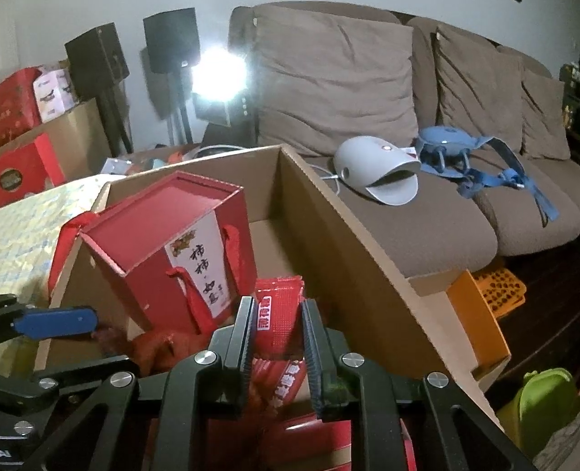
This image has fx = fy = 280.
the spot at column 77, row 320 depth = 133 mm
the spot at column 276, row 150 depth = 337 mm
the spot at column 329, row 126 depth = 738 mm
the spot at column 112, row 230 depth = 195 mm
